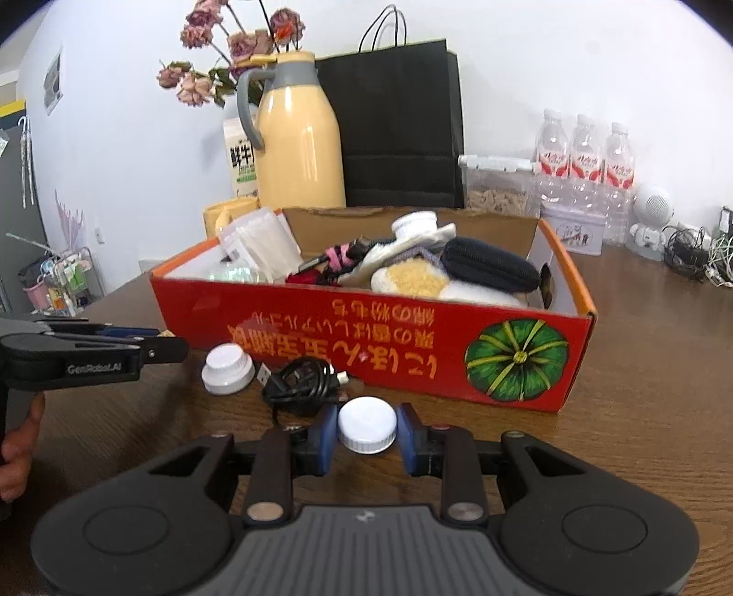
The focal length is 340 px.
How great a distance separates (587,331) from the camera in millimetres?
153

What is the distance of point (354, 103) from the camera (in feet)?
1.630

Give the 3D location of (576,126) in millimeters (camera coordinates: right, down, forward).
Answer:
(364, -356, 431)

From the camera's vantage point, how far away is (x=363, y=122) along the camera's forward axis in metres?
0.508

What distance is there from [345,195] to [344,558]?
0.613 m

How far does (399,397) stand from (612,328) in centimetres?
22.7

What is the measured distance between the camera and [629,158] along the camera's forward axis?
39.4 centimetres

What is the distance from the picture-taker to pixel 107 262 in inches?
50.88

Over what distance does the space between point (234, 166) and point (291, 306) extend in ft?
1.632

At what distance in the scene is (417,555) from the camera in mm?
45

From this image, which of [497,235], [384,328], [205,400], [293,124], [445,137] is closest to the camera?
[384,328]

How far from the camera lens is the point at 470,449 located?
8.1 cm

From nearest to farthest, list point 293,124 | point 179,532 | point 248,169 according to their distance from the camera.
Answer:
point 179,532
point 293,124
point 248,169

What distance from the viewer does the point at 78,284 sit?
1225mm

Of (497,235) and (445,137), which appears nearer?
(497,235)

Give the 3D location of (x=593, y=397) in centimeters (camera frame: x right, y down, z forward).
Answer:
(15.8, 4.6, 19.6)

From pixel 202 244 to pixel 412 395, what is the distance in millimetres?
251

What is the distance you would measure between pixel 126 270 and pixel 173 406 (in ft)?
4.698

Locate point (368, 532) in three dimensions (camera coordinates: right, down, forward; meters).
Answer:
(0.000, 0.034, 0.050)

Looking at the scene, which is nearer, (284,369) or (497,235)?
(284,369)

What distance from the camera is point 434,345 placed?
7.48 inches

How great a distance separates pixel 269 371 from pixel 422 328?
4.07 inches
